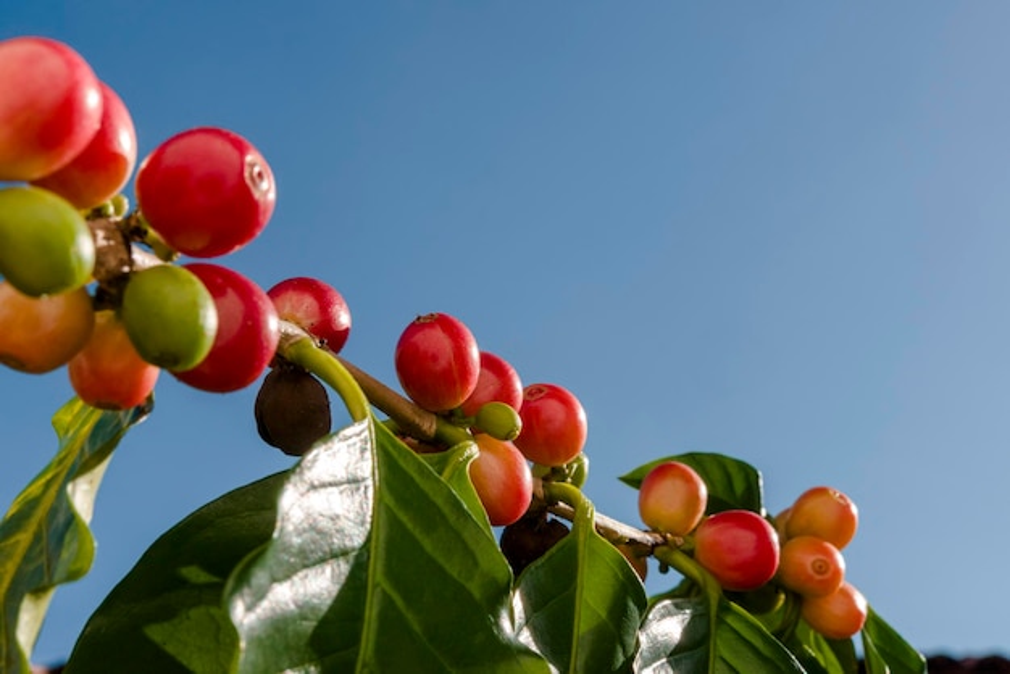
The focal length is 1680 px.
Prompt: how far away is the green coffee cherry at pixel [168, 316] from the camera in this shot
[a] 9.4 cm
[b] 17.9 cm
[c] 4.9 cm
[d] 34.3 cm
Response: b

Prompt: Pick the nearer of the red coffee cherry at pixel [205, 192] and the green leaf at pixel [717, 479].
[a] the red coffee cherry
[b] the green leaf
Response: a

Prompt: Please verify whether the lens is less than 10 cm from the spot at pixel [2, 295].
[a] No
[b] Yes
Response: a

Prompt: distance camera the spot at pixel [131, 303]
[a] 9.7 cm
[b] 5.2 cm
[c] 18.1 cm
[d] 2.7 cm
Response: c

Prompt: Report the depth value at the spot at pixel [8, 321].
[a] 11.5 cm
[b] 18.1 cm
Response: b

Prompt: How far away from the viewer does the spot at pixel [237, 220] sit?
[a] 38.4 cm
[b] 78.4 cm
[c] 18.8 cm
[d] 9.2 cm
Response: c

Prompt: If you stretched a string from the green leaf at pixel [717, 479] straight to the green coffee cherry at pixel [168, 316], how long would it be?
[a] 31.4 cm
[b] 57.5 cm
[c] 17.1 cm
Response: c

